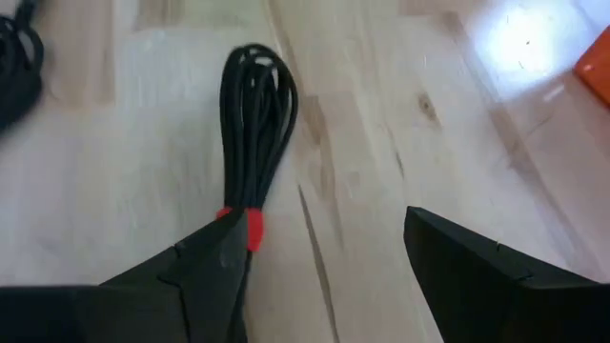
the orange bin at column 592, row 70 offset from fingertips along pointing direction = 0.097 m
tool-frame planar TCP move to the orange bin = 0.162 m to the right / 0.047 m up
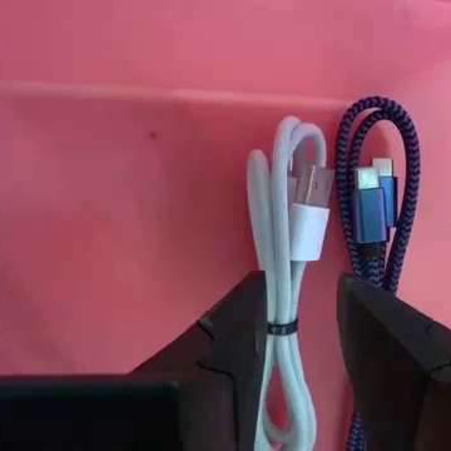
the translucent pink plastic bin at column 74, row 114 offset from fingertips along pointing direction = 0.028 m
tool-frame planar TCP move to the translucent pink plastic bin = 0.069 m to the left / 0.044 m up
